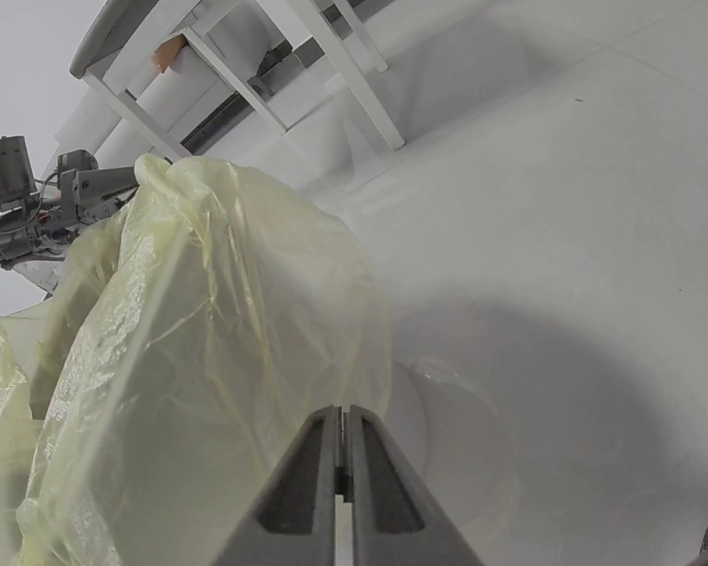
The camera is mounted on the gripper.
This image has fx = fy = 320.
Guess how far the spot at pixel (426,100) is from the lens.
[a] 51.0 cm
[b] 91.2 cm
a

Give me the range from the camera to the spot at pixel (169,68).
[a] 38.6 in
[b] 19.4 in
a

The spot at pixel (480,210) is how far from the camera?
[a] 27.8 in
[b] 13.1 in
b

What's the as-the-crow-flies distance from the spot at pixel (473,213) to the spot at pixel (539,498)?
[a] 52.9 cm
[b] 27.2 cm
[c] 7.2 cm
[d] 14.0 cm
b

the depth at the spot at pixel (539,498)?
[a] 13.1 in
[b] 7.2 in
b

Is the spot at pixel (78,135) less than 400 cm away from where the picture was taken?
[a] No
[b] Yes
b

